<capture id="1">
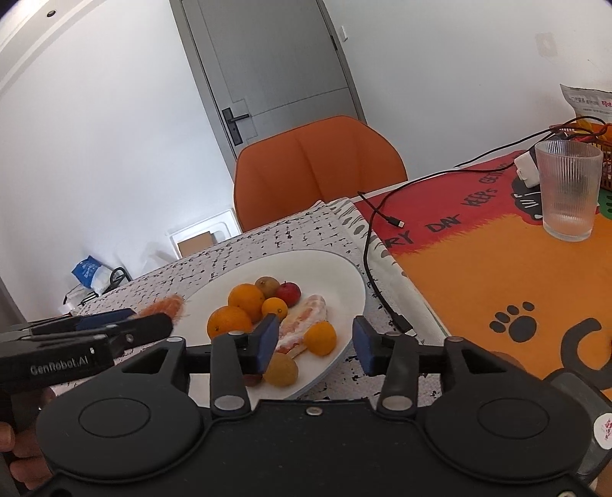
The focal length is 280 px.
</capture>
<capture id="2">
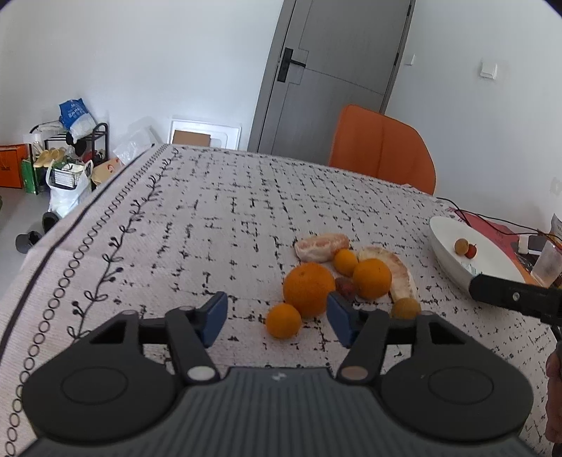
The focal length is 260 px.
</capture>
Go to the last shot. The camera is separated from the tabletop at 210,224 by 26.5 centimeters.
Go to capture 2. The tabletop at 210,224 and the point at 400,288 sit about 20.3 centimeters from each other.
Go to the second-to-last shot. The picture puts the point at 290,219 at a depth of 52.1 centimeters.
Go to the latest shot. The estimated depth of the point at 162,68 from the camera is 127.7 centimeters.
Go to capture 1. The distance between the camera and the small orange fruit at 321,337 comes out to 20.5 centimeters.
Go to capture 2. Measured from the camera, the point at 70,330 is 12.7 centimeters away.
